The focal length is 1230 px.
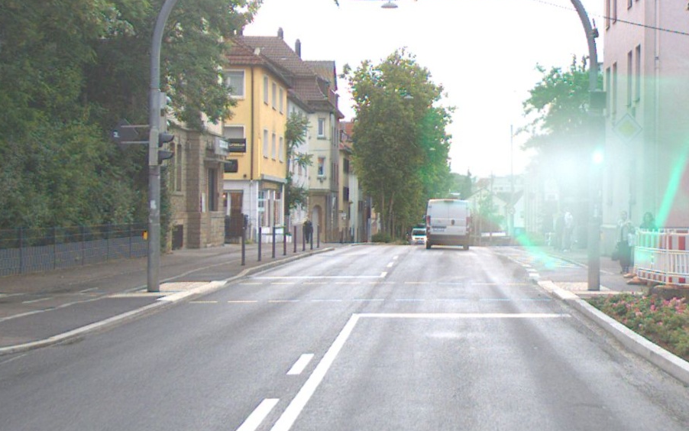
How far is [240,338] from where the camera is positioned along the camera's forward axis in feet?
47.1

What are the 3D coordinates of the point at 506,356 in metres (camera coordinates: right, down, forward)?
(1.62, 1.35, 12.28)

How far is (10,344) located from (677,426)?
8.12 m

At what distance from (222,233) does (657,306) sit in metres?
39.7

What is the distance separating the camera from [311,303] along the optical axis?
1955cm

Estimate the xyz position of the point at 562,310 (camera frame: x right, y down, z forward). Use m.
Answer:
(3.12, 1.30, 17.45)

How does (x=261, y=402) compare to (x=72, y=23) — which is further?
(x=72, y=23)

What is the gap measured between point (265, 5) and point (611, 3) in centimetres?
1336

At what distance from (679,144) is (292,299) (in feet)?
69.7

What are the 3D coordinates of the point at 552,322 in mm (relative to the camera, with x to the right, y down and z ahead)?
(2644, 1301, 15535)

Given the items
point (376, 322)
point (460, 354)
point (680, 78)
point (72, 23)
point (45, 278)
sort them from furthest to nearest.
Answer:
point (680, 78), point (45, 278), point (72, 23), point (376, 322), point (460, 354)

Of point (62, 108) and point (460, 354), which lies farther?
point (62, 108)

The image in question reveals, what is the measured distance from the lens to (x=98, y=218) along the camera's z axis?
36.4 meters

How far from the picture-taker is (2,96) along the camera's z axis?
93.2ft

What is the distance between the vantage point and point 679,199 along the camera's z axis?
1501 inches

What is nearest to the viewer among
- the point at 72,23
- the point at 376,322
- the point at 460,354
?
the point at 460,354

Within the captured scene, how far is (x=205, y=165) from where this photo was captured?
5102 cm

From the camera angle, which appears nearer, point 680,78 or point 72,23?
point 72,23

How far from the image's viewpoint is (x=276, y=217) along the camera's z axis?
241 feet

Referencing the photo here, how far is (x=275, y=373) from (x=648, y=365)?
3436 millimetres

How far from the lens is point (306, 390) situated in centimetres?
1008

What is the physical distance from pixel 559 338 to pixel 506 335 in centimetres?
68

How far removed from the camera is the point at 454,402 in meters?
9.40
